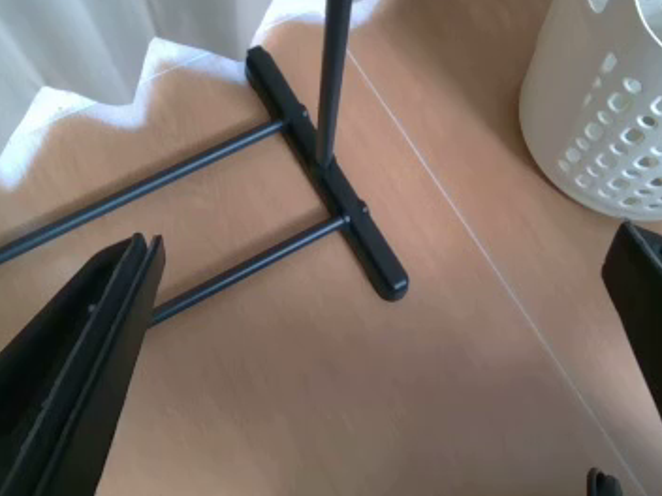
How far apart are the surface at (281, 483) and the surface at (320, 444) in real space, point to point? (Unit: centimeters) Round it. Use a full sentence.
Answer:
In the real scene, the surface at (281, 483) and the surface at (320, 444) are separated by 7 centimeters, point to point.
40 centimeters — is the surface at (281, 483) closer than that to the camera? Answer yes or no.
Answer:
no
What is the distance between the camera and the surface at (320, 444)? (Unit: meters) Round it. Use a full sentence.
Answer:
Looking through the camera, the surface at (320, 444) is about 0.74 meters away.
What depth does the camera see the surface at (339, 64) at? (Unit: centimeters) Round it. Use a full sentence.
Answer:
The surface at (339, 64) has a depth from the camera of 62 centimeters.
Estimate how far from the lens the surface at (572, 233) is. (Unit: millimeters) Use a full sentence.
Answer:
Along the camera's viewing axis, the surface at (572, 233) is 848 millimeters out.
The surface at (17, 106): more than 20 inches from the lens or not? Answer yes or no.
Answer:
yes
